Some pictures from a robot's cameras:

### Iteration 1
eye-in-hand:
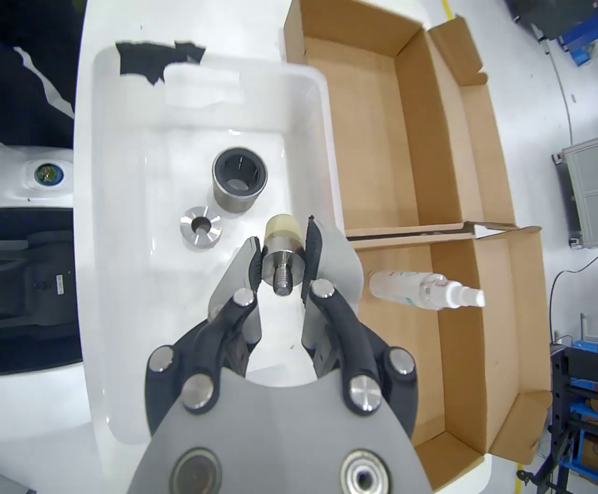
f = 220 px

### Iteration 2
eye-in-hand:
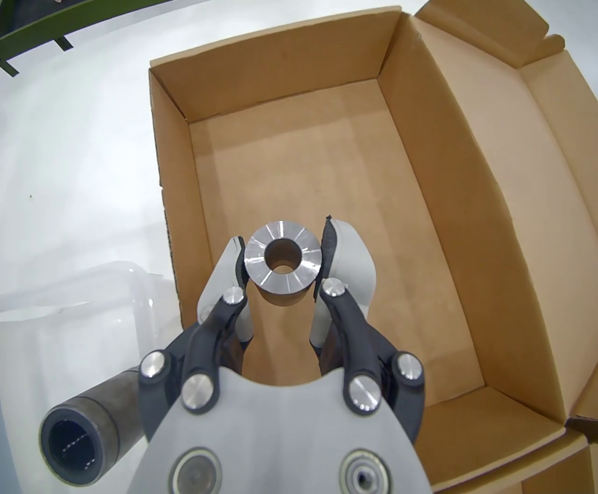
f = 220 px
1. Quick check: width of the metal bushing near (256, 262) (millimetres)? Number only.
37
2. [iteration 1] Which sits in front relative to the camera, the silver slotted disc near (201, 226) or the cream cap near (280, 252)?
cream cap
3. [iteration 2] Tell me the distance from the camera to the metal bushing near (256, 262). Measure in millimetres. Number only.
108
